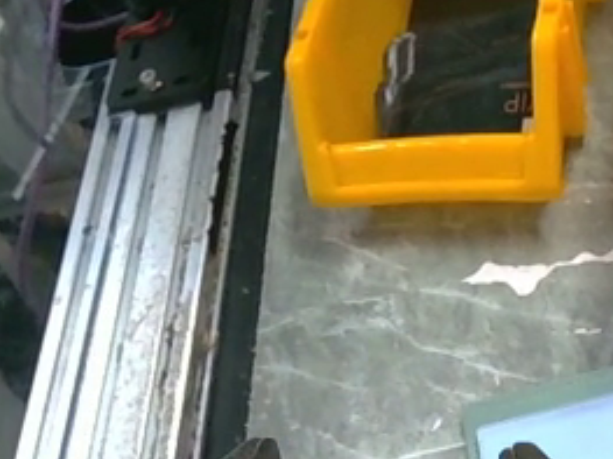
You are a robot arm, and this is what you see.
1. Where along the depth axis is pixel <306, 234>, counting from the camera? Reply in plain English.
Its depth is about 465 millimetres.
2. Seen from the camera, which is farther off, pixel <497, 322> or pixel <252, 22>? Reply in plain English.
It would be pixel <252, 22>.
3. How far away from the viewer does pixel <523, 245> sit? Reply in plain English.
It's roughly 408 millimetres from the lens.
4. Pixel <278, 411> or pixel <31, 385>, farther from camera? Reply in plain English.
Pixel <31, 385> is farther.
